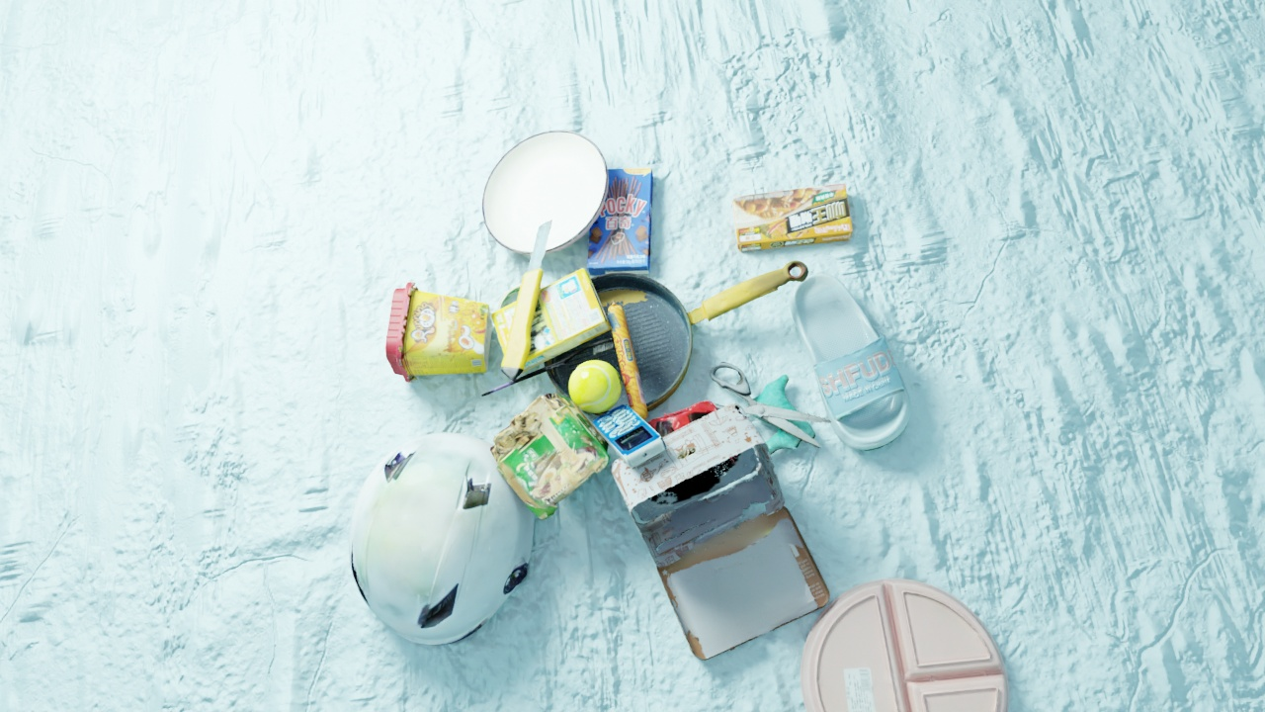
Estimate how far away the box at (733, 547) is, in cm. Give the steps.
Edge pixels: (672, 416), (769, 631)
Real span ~ 27.9 cm
Span in pixels = sqrt((769 - 672)**2 + (631 - 416)**2) = 236 px
Focal length ~ 910 px
Depth = focal length * real span / span in pixels = 910 * 27.9 / 236 = 107.6 cm
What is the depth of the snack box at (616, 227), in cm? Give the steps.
Edge pixels: (622, 169), (617, 272)
Real span ~ 14.4 cm
Span in pixels = sqrt((622 - 617)**2 + (272 - 169)**2) = 103 px
Depth = focal length * real span / span in pixels = 910 * 14.4 / 103 = 127.2 cm
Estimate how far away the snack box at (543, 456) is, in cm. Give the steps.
Edge pixels: (511, 488), (586, 419)
Real span ~ 12.5 cm
Span in pixels = sqrt((586 - 511)**2 + (488 - 419)**2) = 102 px
Depth = focal length * real span / span in pixels = 910 * 12.5 / 102 = 111.5 cm
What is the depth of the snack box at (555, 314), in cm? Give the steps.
Edge pixels: (497, 338), (600, 301)
Real span ~ 14.2 cm
Span in pixels = sqrt((600 - 497)**2 + (338 - 301)**2) = 109 px
Depth = focal length * real span / span in pixels = 910 * 14.2 / 109 = 118.6 cm
